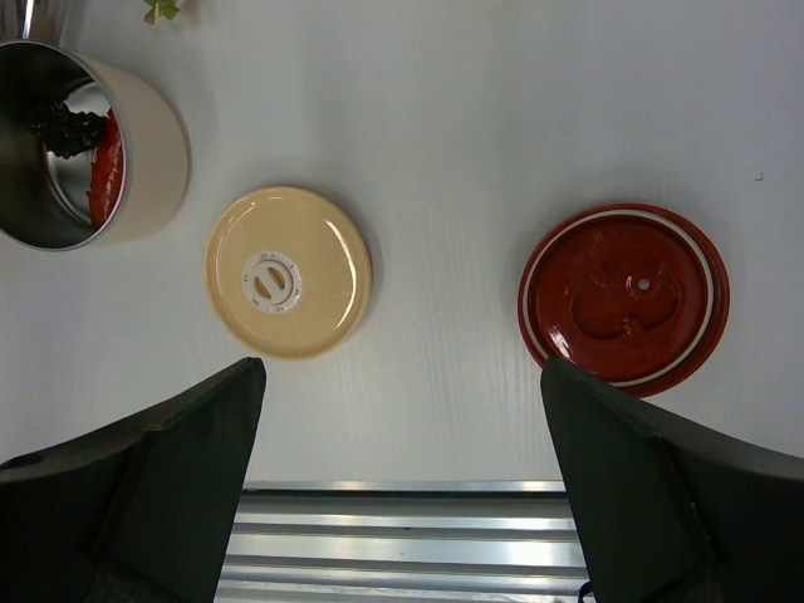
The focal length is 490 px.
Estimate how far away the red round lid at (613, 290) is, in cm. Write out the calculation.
Physical size ≈ 11.7 cm
Endpoints: (528, 262), (724, 326)
Size in the image = √((724 - 528)² + (326 - 262)²) = 206 px
Distance from the camera = focal length × physical size / size in the image = 490 × 11.7 / 206 = 27.8 cm
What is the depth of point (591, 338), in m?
0.299
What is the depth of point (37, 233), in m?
0.302
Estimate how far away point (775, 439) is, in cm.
29.9
